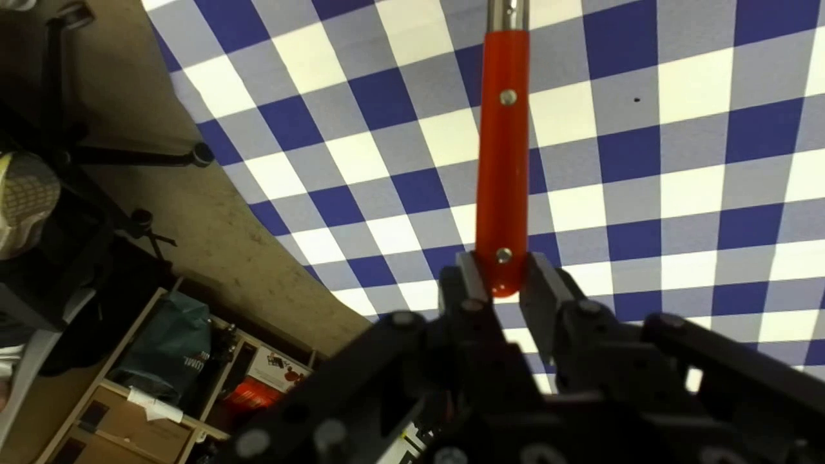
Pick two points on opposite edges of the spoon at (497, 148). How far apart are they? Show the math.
Physical size: about 1.5 cm
Edge pixels: (479, 148), (528, 149)
Size in the image = sqrt((528 - 479)^2 + (149 - 148)^2) = 49 px
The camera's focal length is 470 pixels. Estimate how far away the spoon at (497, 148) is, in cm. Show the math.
Distance = focal length * physical size / size in the image = 470 * 1.5 / 49 = 14.4 cm
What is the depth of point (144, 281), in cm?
175.8
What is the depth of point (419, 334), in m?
0.115
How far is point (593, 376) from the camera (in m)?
0.103
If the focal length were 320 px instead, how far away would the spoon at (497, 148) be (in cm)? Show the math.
Distance = focal length * physical size / size in the image = 320 * 1.5 / 49 = 9.8 cm
